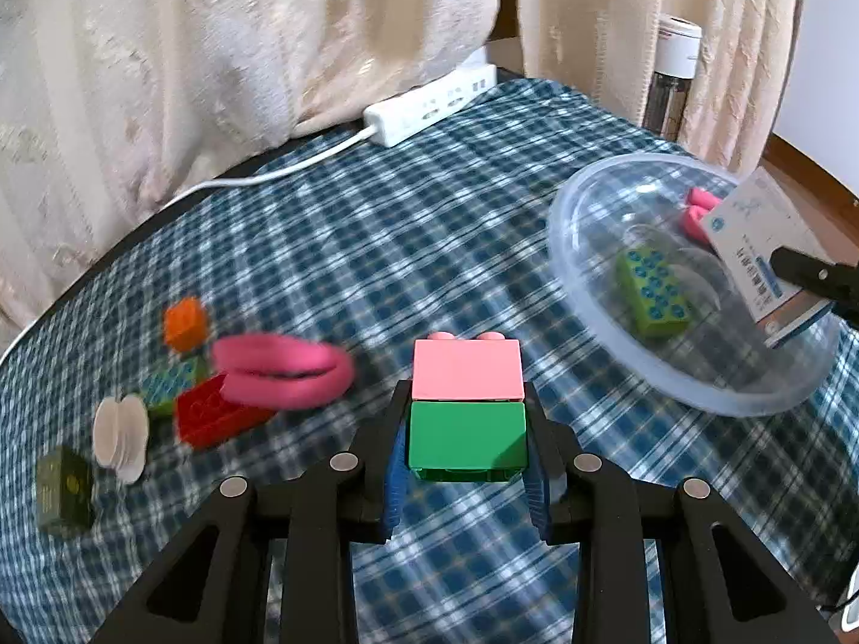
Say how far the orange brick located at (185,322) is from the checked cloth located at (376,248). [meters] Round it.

approx. 0.16 meters

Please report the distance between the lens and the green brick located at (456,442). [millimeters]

approx. 97 millimeters

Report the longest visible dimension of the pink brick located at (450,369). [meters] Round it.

approx. 0.03 meters

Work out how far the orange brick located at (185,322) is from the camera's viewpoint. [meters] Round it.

approx. 0.22 meters

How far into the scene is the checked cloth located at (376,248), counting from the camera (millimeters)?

approx. 269 millimeters

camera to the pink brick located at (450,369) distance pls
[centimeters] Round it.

approx. 11 centimeters

